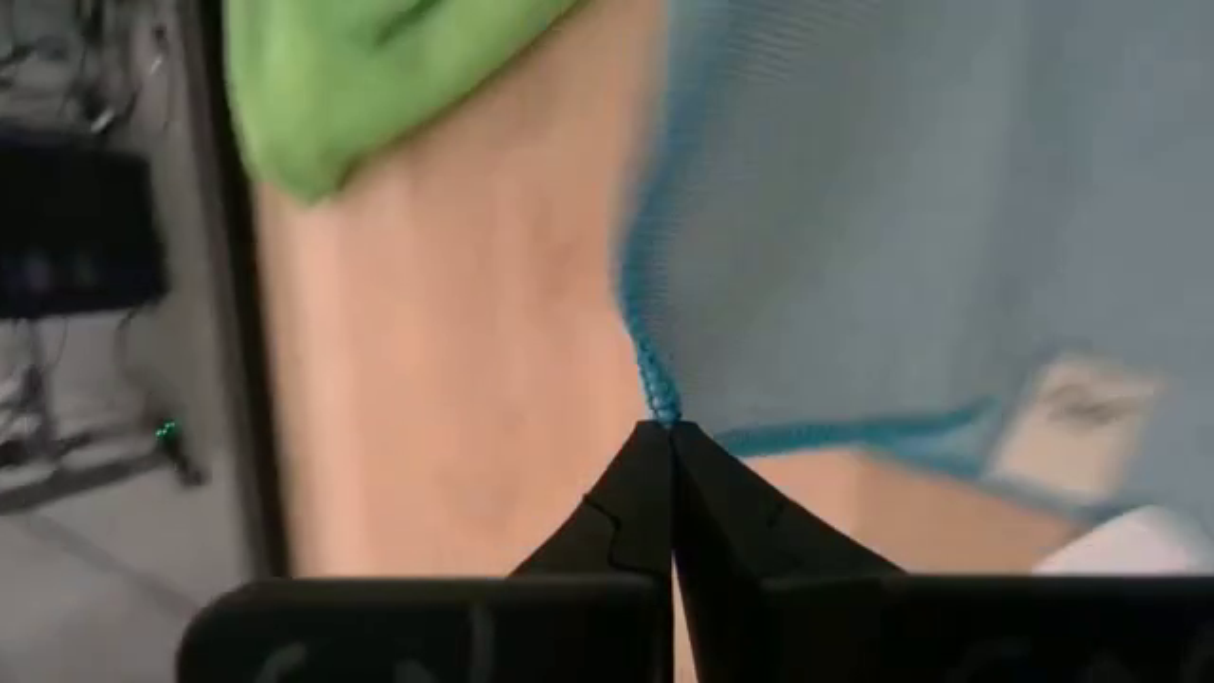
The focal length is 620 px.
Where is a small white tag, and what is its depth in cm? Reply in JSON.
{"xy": [1068, 444], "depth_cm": 16.1}
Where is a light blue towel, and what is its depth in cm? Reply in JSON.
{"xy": [924, 221], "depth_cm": 16.9}
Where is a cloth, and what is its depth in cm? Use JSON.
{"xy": [348, 69], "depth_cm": 23.4}
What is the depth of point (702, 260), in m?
0.20
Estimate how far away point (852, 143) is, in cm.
17.4
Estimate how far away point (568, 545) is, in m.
0.06
